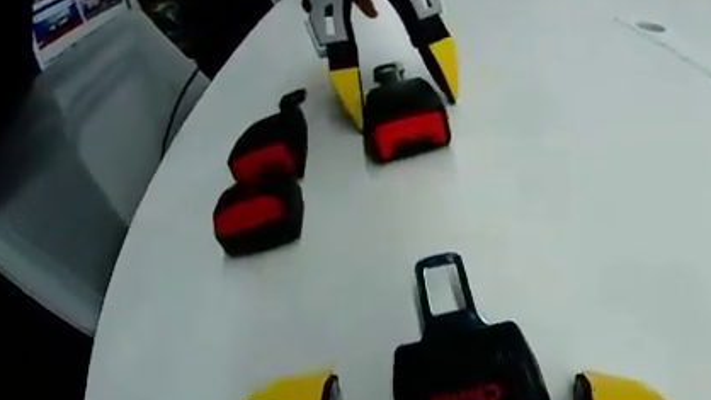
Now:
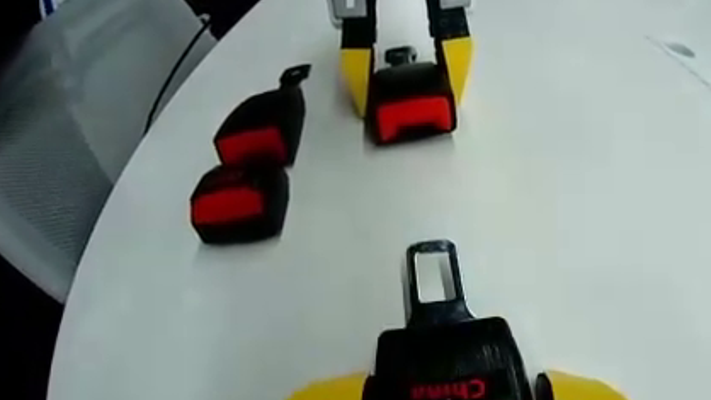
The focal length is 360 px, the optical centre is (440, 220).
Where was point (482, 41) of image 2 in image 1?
[464, 46]
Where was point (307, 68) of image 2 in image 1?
[302, 92]
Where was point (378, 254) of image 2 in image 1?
[394, 243]
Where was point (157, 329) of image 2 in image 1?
[188, 342]
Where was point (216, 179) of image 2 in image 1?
[235, 194]
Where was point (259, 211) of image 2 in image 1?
[279, 216]
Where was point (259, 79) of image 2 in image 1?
[258, 106]
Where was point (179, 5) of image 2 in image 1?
[169, 49]
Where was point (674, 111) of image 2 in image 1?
[653, 84]
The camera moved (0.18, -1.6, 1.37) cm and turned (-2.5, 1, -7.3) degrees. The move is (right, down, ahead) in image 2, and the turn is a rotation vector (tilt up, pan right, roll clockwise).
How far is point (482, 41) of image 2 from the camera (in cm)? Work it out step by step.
Match in image 1: (464, 46)
Lens distortion: too large to triangulate
Depth by eye ~ 33.4 cm
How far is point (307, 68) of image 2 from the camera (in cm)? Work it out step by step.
Match in image 1: (302, 92)
Lens distortion: too large to triangulate
Depth by eye ~ 30.7 cm
